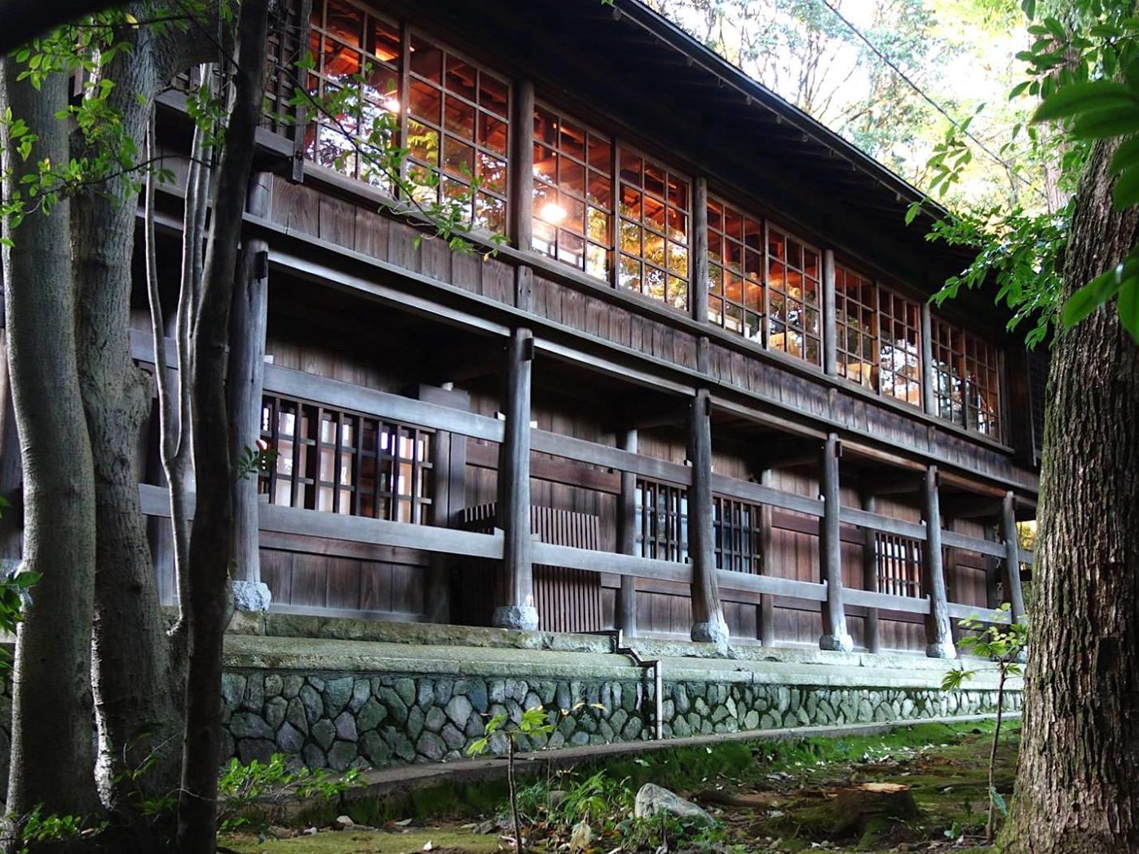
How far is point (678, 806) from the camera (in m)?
5.20
